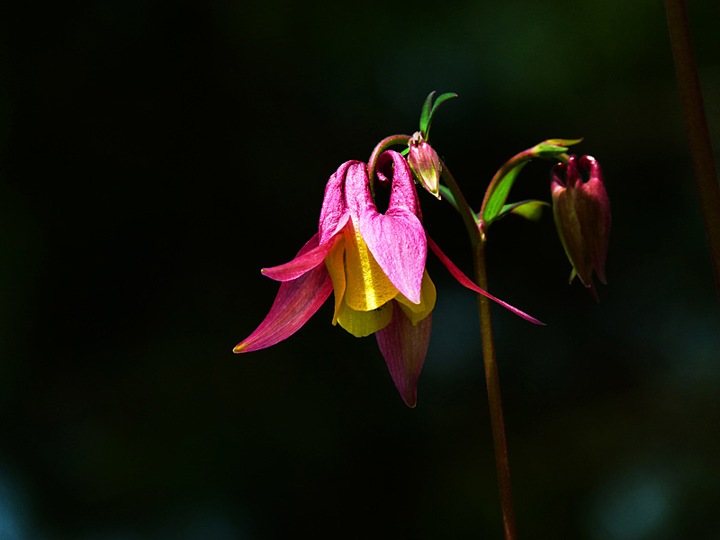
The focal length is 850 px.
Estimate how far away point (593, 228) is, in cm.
14.5
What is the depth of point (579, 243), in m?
0.15
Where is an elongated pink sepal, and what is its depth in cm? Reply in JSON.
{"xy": [472, 285], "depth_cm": 12.9}
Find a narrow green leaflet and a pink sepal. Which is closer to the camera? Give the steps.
Narrow green leaflet: at (500, 194), depth ≈ 16.3 cm
Pink sepal: at (291, 307), depth ≈ 13.7 cm
Comparison: 13.7 < 16.3
Answer: pink sepal
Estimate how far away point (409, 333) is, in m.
0.14
